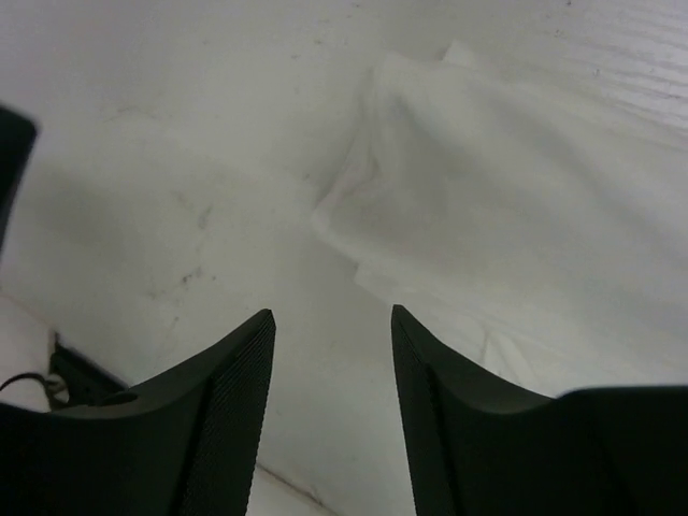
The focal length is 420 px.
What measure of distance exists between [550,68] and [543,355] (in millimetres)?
130

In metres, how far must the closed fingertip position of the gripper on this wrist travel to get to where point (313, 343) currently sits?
0.12

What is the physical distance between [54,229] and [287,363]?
227 mm

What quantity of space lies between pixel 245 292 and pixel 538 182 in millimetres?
180

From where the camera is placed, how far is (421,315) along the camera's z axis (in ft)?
0.74

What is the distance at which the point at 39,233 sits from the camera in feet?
1.13

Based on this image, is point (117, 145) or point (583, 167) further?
point (117, 145)

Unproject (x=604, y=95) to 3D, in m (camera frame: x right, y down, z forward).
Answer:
(0.105, -0.067, 0.169)

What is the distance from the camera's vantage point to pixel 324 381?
263 millimetres

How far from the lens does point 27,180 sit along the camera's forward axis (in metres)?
0.34

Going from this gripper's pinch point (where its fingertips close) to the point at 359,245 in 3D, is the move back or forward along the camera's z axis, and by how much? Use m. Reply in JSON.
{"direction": "forward", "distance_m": 0.081}

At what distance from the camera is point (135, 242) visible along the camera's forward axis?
0.30 m

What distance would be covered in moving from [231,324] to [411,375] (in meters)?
0.20

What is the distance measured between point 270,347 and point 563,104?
0.15 metres

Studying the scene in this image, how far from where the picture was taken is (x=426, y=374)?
8.8 centimetres

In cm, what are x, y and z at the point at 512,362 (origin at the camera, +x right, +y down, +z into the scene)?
(8.4, 5.1, 21.2)

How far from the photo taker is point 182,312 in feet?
0.98

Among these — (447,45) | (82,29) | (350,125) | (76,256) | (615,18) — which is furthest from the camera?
(76,256)

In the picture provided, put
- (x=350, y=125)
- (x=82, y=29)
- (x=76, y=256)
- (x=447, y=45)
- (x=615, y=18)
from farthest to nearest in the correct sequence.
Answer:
(x=76, y=256) > (x=82, y=29) > (x=350, y=125) > (x=447, y=45) > (x=615, y=18)

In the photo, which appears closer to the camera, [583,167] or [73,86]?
[583,167]

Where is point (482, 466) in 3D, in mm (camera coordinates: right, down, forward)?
(17, 26, 54)

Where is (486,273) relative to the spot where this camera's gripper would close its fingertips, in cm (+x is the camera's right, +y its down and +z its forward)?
(7.3, -1.4, 5.6)

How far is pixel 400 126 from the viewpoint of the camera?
20.5 cm

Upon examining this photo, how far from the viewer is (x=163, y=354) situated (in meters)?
0.32

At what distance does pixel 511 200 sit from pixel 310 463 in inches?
8.41

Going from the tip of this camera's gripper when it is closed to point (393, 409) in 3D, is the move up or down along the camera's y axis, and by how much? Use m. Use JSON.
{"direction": "down", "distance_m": 0.067}

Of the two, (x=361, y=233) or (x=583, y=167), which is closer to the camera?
(x=583, y=167)
